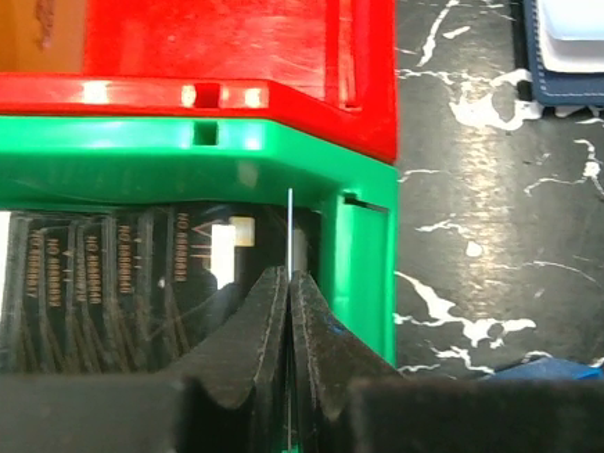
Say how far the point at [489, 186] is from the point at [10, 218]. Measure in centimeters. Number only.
18.5
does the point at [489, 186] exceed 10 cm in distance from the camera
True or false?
True
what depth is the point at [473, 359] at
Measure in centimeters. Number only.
20.8
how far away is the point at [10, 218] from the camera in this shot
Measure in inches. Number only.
7.9
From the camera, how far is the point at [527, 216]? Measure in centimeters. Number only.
21.4
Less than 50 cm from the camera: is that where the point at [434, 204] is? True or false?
True
